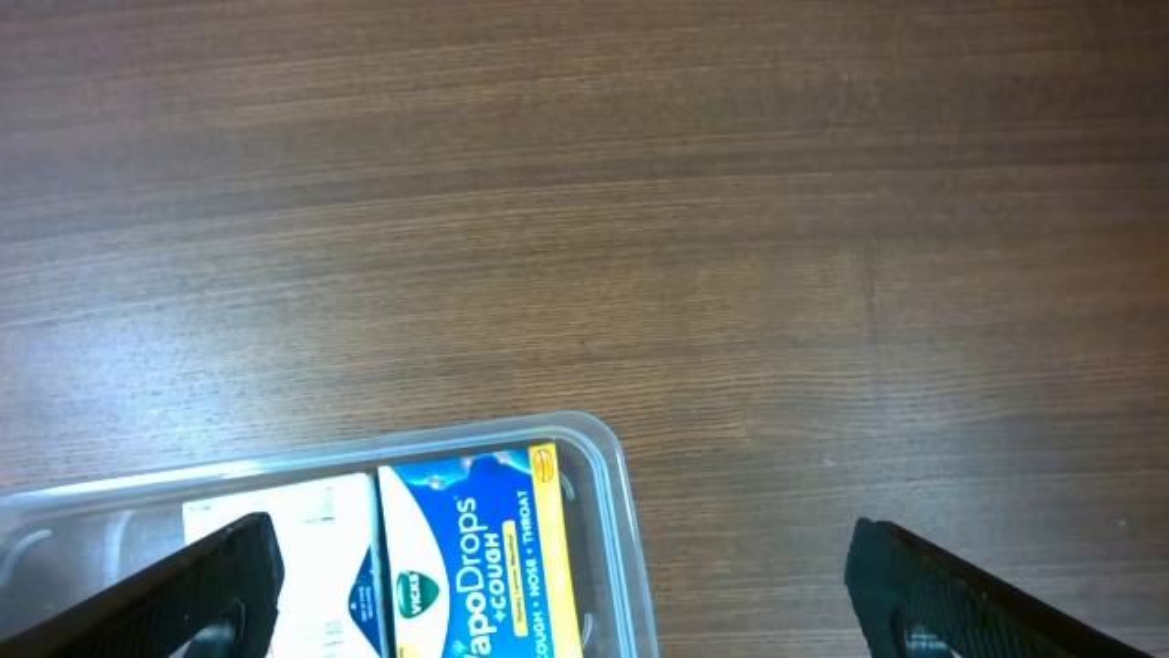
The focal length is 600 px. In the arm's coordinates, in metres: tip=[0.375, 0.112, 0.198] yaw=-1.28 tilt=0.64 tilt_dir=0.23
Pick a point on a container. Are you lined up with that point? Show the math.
Container: pixel (86, 530)
Going straight down, the gripper lands at: (563, 486)
Offset right in the image ≈ -0.236 m
Offset up in the image ≈ -0.024 m
Image right, in the arm's axes = (cos(yaw), sin(yaw)) = (cos(-1.28), sin(-1.28)) = (0.287, -0.958)
Image up, in the arm's axes = (-sin(yaw), cos(yaw)) = (0.958, 0.287)
Move = offset right * image right + offset up * image up = -0.236 * (0.287, -0.958) + (-0.024) * (0.958, 0.287) = (-0.091, 0.219) m
Goal = tip + move = (0.375, 0.112) + (-0.091, 0.219) = (0.284, 0.331) m
Length of the move = sqrt((-0.091)^2 + 0.219^2) = 0.237 m
Lined up (within 0.02 m)? 0.237 >= 0.02, so no
